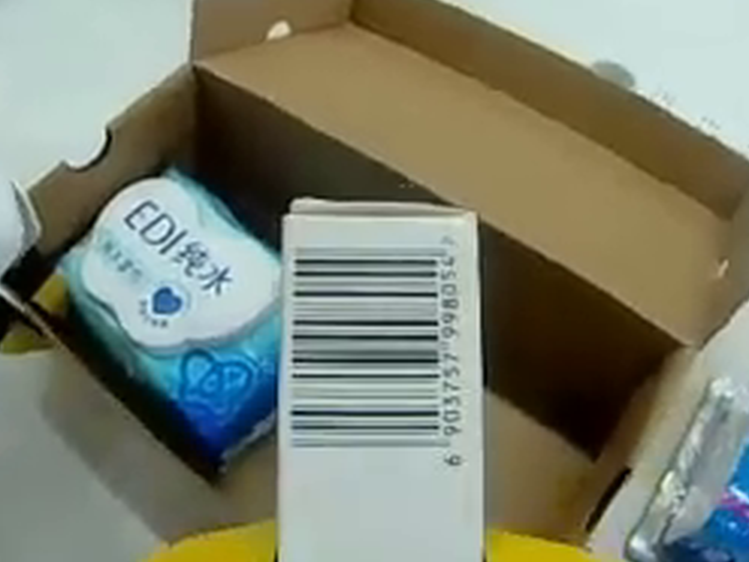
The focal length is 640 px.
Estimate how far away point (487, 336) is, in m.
0.305
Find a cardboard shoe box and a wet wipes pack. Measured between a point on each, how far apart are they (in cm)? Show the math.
Cardboard shoe box: at (342, 89), depth ≈ 33.6 cm
Wet wipes pack: at (167, 279), depth ≈ 28.1 cm
Gap across the image ≈ 12.6 cm
Depth gap = 33.6 - 28.1 = 5.5 cm
Total distance = sqrt(gap across the image^2 + depth gap^2) = sqrt(12.6^2 + 5.5^2) = 13.7 cm
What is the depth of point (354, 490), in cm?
7.8
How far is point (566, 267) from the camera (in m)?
0.247
